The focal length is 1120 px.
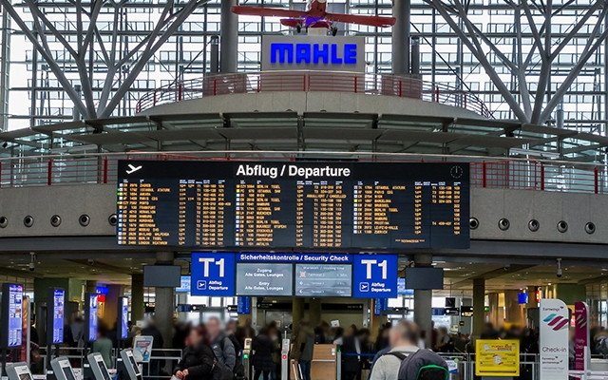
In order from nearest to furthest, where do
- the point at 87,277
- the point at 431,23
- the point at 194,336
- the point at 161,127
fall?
the point at 194,336 < the point at 161,127 < the point at 87,277 < the point at 431,23

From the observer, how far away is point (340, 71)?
1371 inches

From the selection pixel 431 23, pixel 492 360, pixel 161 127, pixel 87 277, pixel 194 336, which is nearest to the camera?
pixel 194 336

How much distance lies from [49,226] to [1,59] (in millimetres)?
39156

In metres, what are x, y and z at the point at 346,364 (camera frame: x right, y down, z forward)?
(0.95, 3.91, 25.19)

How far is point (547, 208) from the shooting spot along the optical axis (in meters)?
24.8

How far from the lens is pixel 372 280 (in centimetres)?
2377

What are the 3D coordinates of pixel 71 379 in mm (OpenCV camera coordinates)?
(-2780, 2268, 13453)

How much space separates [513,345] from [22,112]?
47856 mm

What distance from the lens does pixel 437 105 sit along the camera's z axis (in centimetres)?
3400

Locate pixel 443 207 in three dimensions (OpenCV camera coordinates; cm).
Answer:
(283, 36, 2286)

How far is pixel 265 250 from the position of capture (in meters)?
24.0

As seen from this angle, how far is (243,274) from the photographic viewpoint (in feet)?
78.4

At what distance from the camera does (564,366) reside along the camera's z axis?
1958 cm

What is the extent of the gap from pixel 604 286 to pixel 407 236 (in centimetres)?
1991

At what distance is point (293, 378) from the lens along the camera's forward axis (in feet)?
80.4

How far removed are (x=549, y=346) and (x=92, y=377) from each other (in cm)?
830

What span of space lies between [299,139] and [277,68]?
554 cm

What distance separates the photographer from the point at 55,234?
2484cm

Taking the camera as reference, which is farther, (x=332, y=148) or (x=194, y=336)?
(x=332, y=148)

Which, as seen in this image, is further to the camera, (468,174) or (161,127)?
(161,127)

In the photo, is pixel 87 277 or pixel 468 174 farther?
pixel 87 277

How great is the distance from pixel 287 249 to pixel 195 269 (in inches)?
78.9
